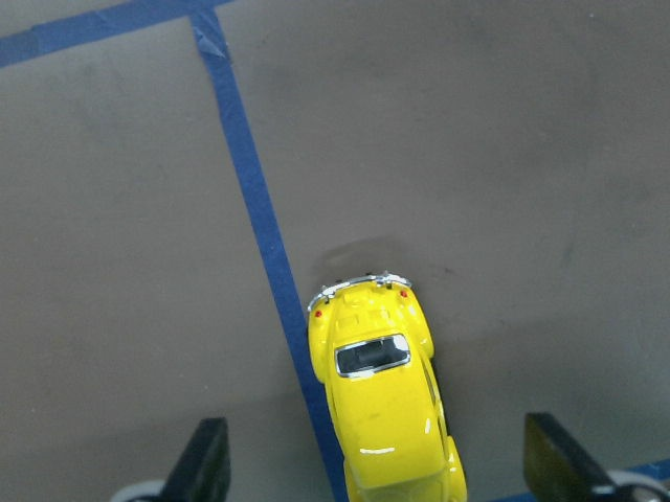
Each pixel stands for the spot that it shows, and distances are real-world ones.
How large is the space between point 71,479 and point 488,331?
0.196 meters

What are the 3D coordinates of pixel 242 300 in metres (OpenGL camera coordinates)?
(-0.039, -0.020, -0.200)

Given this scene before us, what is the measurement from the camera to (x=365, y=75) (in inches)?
7.16

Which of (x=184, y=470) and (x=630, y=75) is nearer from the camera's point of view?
(x=184, y=470)

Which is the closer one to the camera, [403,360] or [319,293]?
[403,360]

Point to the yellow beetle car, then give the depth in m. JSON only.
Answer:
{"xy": [381, 403], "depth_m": 0.163}

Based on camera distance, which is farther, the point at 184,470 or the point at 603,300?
the point at 603,300

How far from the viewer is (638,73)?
0.591ft

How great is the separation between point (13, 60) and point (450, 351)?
20.6 centimetres

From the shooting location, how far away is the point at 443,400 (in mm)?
208

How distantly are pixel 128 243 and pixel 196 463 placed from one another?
10.8cm

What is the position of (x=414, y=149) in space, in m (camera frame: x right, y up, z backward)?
(0.029, 0.039, -0.187)

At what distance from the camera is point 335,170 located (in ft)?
0.621

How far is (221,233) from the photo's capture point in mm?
195

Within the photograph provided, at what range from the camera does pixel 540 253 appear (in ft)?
0.638

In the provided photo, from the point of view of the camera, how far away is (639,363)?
0.203 metres

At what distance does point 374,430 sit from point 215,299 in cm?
8.3

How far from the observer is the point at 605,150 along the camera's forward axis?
18.6cm
